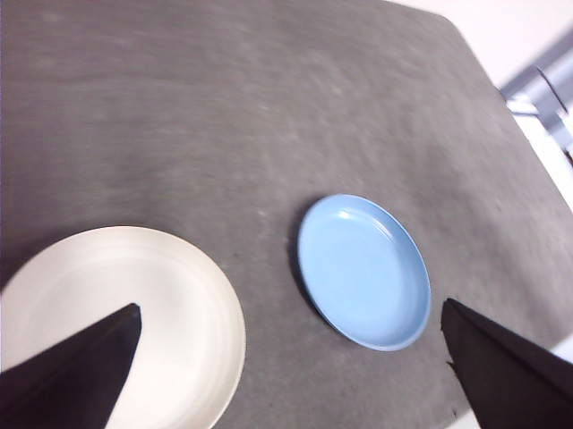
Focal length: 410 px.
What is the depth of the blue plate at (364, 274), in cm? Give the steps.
Actual size ≈ 20.3 cm
Edges: (326, 197), (401, 348)
Size in pixels = √((401 − 326)² + (348 − 197)²) = 169 px
Distance = focal length × actual size ÷ size in pixels = 410 × 20.3 ÷ 169 = 49.2 cm
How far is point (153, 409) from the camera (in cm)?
34.6
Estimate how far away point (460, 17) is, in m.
1.125
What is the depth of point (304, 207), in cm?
53.4
